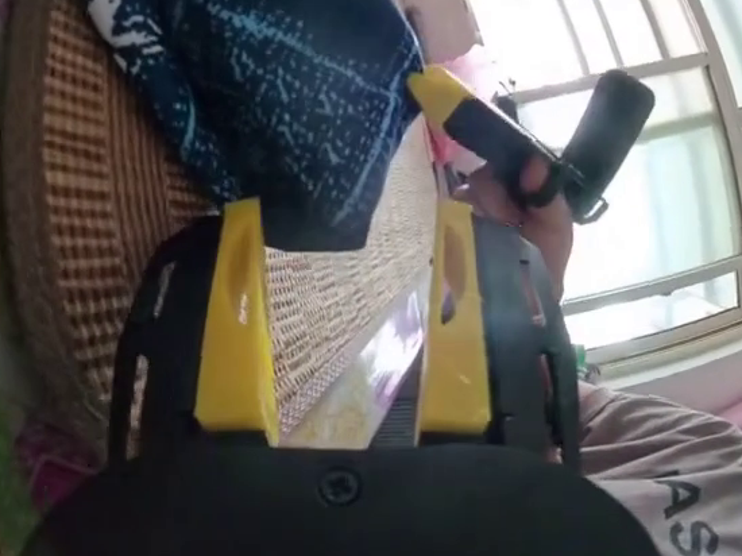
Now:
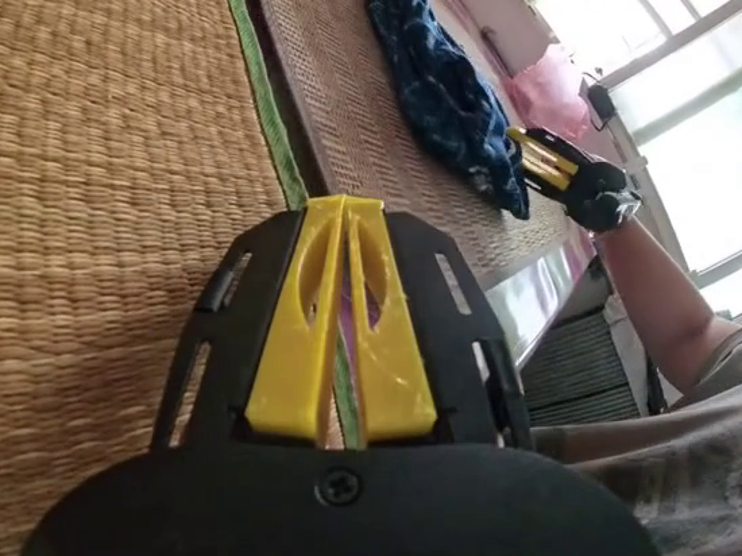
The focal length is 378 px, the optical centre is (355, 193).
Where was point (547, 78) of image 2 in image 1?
[463, 77]
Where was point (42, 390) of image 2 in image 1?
moved
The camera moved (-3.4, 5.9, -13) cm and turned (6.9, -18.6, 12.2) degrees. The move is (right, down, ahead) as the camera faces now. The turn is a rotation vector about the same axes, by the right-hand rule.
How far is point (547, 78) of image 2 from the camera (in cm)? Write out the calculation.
Match in image 1: (463, 77)
Lens distortion: too large to triangulate
Depth ≈ 129.3 cm
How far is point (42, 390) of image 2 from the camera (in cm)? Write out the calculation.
Match in image 1: it moved, so can't triangulate
Depth ≈ 8.2 cm
